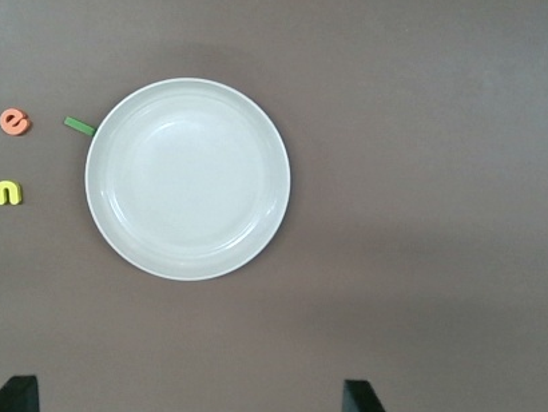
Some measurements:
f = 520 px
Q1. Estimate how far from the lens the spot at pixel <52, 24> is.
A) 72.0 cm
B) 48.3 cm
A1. B) 48.3 cm

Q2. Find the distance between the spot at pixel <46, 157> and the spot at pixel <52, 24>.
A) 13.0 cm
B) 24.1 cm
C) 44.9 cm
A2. A) 13.0 cm

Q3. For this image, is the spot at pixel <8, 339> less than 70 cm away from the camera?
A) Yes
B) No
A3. A) Yes

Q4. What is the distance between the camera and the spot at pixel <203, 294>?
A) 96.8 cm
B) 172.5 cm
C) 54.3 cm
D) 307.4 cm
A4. C) 54.3 cm

